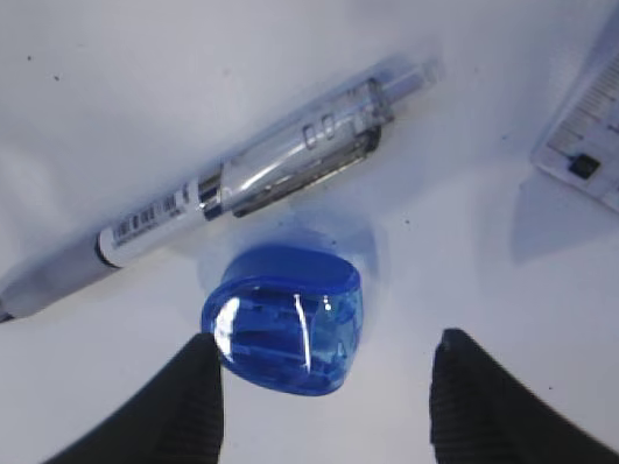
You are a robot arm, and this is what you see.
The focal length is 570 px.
In reality, the blue pencil sharpener is 4cm wide.
Measured in 3D, the distance from the blue pencil sharpener near 282,316 to the pen near 337,132 is 5cm.
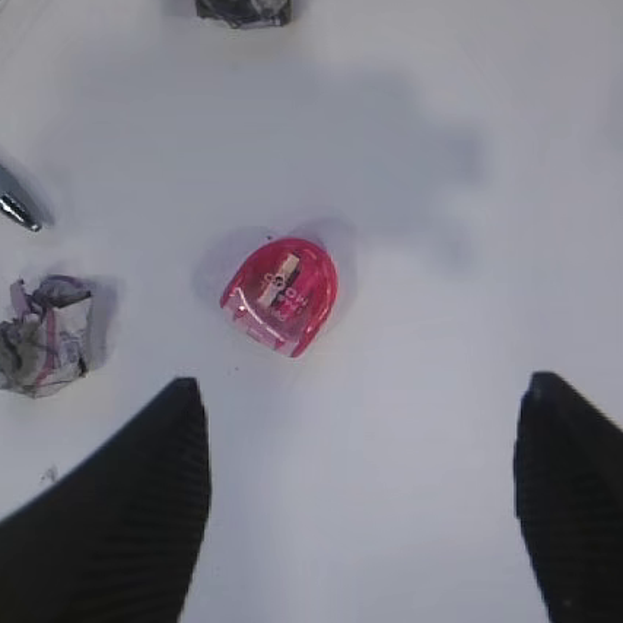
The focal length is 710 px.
In reality, the red pencil sharpener is 4cm wide.
